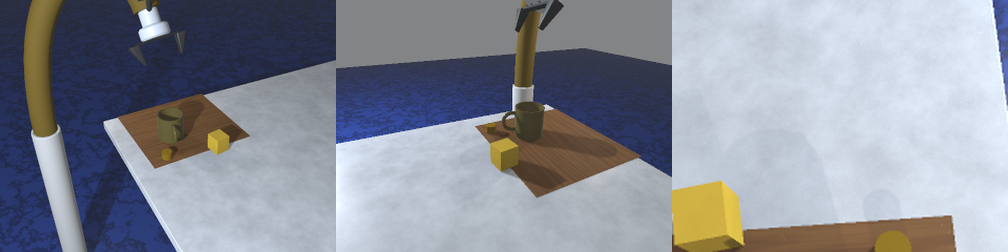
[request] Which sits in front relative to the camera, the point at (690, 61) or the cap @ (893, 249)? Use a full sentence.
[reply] Comparing the point at (690, 61) and the cap @ (893, 249), the smaller distance from the camera belongs to the cap @ (893, 249).
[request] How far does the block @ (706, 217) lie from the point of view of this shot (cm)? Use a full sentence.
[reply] Relative to the camera, the block @ (706, 217) sits at a depth of 40 centimeters.
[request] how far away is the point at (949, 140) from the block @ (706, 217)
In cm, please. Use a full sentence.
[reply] The estimated distance from the point at (949, 140) to the block @ (706, 217) is 22 centimeters.
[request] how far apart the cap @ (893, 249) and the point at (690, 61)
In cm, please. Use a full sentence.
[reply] A straight line from the cap @ (893, 249) to the point at (690, 61) would be 27 centimeters long.
